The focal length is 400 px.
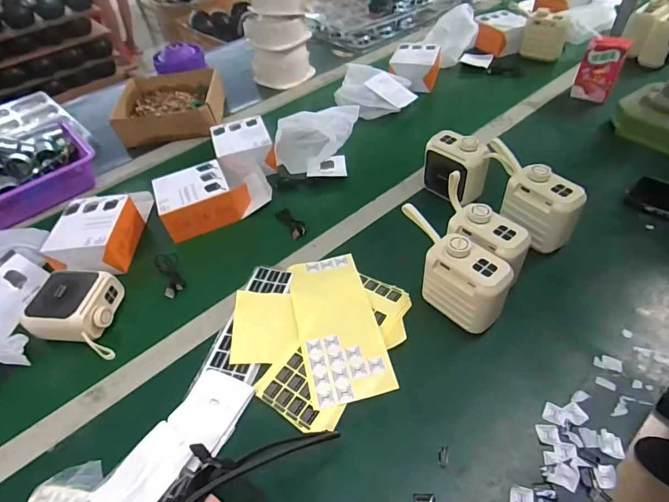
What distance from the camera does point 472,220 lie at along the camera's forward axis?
467 millimetres

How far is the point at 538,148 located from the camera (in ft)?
2.53

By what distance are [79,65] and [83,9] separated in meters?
0.26

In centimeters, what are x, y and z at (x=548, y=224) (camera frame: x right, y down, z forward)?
(27.0, -3.3, 50.2)

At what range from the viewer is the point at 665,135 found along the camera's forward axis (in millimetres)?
642

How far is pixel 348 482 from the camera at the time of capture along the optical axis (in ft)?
1.24

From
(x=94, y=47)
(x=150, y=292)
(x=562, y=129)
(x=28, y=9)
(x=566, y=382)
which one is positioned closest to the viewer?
(x=566, y=382)

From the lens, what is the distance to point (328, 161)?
74.7 centimetres

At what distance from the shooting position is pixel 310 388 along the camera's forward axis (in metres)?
0.44

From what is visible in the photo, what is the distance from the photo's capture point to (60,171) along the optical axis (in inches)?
27.24

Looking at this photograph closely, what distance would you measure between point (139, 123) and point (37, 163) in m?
0.20

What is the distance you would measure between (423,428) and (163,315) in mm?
382

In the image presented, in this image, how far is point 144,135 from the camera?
827 mm

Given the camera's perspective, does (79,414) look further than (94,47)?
No

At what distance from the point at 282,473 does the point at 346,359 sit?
13.1 centimetres

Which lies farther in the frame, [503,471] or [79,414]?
[79,414]

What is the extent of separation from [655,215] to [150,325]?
729mm

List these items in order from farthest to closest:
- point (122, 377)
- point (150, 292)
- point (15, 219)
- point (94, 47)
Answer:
point (94, 47) → point (15, 219) → point (150, 292) → point (122, 377)

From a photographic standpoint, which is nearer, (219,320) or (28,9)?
(219,320)

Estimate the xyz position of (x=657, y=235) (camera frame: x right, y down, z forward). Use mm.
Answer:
(440, -21, 543)

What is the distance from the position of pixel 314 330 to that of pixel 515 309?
0.25m

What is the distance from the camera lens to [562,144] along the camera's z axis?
0.75 m

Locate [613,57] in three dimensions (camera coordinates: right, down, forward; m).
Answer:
(0.514, -0.358, 0.734)
